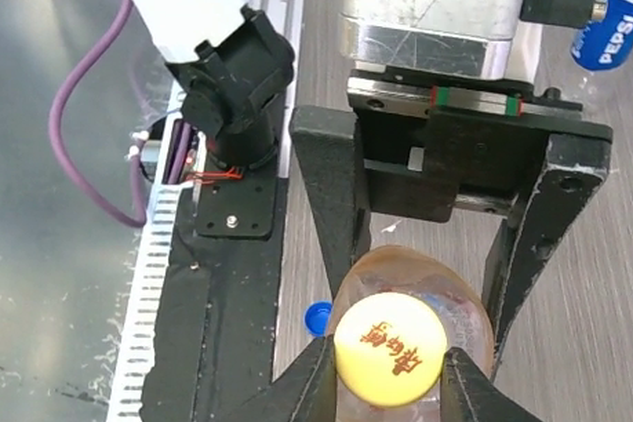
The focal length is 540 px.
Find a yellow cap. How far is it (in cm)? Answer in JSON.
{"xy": [389, 338], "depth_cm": 13.6}
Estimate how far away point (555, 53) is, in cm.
61.4
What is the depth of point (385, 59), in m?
0.128
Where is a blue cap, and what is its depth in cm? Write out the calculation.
Location: (312, 320)
Endpoints: (312, 333), (321, 300)
Size in the image = sqrt((321 - 312)^2 + (333 - 300)^2) = 34 px
True size: about 3.0 cm
Distance = focal length * true size / size in the image = 540 * 3.0 / 34 = 47.6 cm
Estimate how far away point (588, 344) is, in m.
0.481
